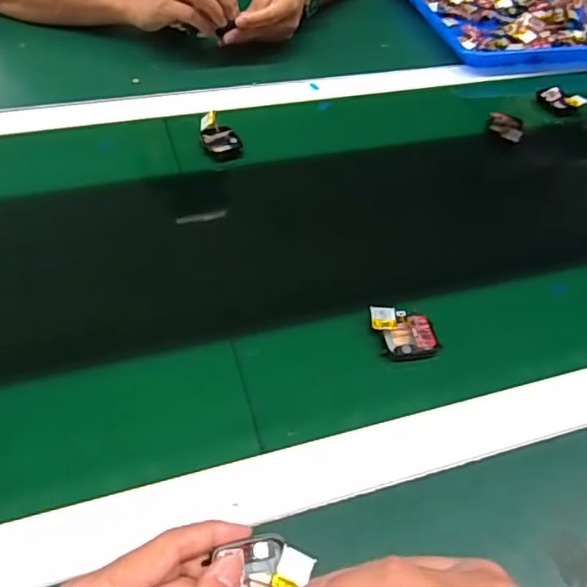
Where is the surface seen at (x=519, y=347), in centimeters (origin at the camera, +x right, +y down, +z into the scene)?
(19.1, 4.4, 50.1)

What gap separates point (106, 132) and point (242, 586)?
0.477 meters

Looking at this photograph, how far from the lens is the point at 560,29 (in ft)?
2.708

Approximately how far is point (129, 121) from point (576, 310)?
0.489m

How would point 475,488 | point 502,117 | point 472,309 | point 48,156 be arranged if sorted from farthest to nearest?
point 502,117
point 48,156
point 472,309
point 475,488

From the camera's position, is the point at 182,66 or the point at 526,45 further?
the point at 526,45

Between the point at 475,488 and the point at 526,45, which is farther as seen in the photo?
the point at 526,45

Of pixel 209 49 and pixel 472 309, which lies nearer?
pixel 472 309

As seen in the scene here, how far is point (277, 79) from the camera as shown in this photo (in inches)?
27.66

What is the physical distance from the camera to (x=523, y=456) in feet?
1.343

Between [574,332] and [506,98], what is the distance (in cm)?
35.6

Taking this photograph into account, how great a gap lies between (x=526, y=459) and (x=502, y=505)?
0.121 feet

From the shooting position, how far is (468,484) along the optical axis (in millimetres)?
396

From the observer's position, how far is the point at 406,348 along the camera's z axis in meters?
0.456

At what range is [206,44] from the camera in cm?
73.8

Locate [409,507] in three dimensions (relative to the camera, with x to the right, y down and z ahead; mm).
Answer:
(74, 137, 389)

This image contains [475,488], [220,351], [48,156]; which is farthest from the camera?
[48,156]

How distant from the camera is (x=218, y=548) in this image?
32.0cm

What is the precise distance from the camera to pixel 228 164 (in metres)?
0.597

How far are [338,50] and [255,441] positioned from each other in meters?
0.556

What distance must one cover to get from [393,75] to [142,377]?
508 mm

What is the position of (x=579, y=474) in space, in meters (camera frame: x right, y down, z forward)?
(0.192, 0.121, 0.407)

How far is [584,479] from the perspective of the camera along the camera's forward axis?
1.330ft
